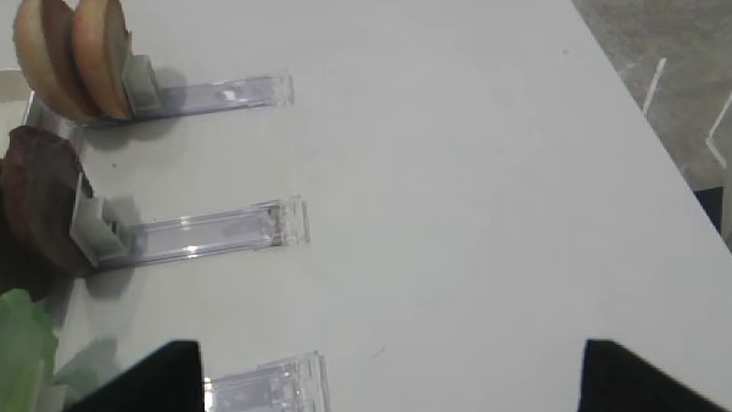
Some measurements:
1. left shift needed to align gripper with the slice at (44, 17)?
yes
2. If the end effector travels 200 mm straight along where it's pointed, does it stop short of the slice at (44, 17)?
yes
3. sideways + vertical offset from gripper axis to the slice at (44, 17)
left 211 mm / up 69 mm
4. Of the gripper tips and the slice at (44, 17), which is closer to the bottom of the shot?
the gripper tips
